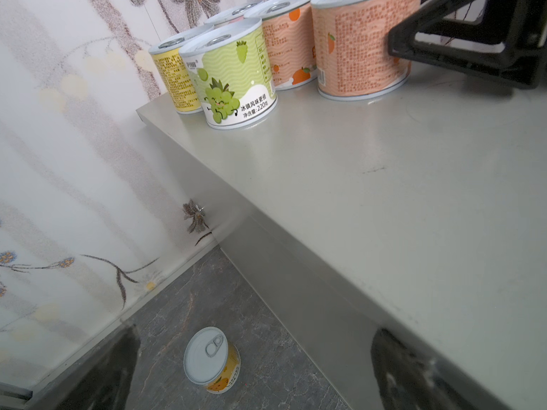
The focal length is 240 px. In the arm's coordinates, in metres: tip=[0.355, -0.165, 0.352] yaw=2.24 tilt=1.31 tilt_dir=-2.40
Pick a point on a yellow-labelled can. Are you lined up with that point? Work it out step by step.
Yellow-labelled can: at (211, 360)
Spot straight below the gripper: (251, 337)
Offset right in the picture ~ -0.148 m
Offset up in the picture ~ 0.082 m, after correcting for the viewing angle (in raw pixels, the point is below the landing spot)
Picture right, in the arm's axes = (cos(yaw), sin(yaw)) = (cos(2.24), sin(2.24)) = (-0.620, 0.784)
Picture up, in the arm's axes = (-sin(yaw), cos(yaw)) = (-0.784, -0.620)
Move = offset right * picture right + offset up * picture up = -0.148 * (-0.620, 0.784) + 0.082 * (-0.784, -0.620) = (0.027, -0.167) m
Target = tip + move = (0.355, -0.165) + (0.027, -0.167) = (0.382, -0.332) m
Distance to move = sqrt(0.027**2 + (-0.167)**2) = 0.169 m
Lined up (within 0.02 m)? 0.169 >= 0.02, so no
